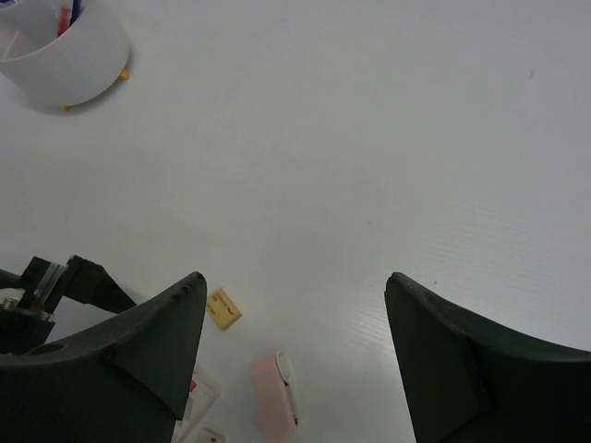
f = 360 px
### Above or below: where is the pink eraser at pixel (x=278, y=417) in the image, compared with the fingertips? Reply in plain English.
The pink eraser at pixel (x=278, y=417) appears below the fingertips in the image.

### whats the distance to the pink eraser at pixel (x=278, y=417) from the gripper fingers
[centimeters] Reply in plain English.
The pink eraser at pixel (x=278, y=417) sits 16.3 cm from the gripper's fingertips.

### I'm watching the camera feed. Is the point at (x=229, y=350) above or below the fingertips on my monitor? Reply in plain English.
In the picture, the point at (x=229, y=350) is below the fingertips.

